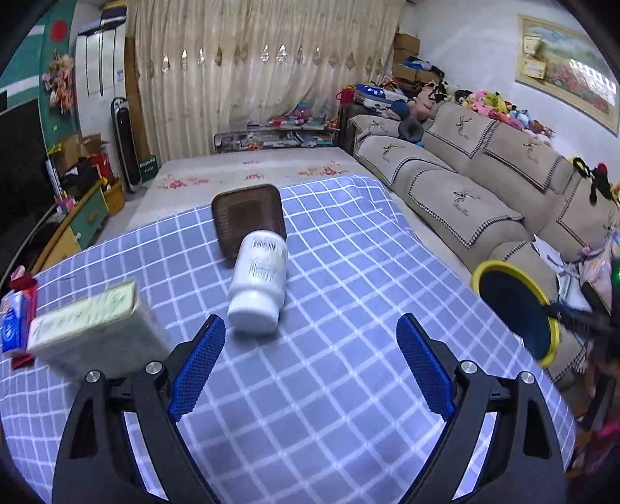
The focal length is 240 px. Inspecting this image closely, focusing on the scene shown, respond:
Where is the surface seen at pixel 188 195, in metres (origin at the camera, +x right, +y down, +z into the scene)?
(-0.795, -0.404, 1.415)

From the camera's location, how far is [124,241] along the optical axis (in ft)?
0.720

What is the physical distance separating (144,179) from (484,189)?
9.224 ft

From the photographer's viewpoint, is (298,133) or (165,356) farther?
(298,133)

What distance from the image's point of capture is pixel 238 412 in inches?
5.35

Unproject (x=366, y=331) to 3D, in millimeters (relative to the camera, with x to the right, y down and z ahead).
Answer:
(51, 65, 195)

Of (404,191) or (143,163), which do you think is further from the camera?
(143,163)

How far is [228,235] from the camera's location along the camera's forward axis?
0.741 ft

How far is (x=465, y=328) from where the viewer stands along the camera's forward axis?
0.652 ft

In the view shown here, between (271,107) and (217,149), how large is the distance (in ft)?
2.523

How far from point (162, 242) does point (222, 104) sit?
2484 millimetres

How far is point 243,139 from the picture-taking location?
2109 mm

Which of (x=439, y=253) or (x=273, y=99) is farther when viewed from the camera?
(x=273, y=99)

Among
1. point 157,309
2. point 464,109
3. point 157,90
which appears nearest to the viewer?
point 157,309

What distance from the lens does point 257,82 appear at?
6.513ft

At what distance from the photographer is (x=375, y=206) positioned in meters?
0.349

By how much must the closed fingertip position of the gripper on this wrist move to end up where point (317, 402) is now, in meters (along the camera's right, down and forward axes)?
(0.008, 0.070, 0.017)

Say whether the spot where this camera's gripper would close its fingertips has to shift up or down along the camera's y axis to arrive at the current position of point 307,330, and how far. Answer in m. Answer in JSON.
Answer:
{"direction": "down", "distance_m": 0.028}

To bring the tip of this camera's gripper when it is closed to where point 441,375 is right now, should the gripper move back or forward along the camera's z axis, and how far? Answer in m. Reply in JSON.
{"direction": "back", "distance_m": 0.068}

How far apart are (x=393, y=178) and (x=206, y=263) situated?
5.045 ft

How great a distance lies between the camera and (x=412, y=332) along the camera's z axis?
0.088 meters

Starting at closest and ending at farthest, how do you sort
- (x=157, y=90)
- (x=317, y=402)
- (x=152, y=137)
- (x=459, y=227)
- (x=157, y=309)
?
(x=317, y=402), (x=157, y=309), (x=459, y=227), (x=157, y=90), (x=152, y=137)

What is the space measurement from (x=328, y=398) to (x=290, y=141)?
2.352 m

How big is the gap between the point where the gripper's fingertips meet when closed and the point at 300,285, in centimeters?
9.8

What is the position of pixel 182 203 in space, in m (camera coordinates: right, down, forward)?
(-0.790, -0.330, 1.331)

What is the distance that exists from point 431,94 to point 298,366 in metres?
2.540

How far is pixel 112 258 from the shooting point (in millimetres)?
205
